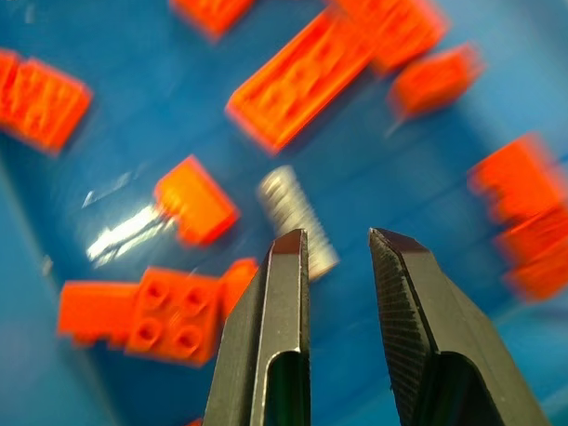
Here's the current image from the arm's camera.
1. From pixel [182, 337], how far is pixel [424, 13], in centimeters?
I'd say 18.1 cm.
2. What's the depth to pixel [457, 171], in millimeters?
Roughly 169 mm.
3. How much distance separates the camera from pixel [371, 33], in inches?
Roughly 6.8 in.
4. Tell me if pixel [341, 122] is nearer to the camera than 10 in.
yes
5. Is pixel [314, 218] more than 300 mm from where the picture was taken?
no
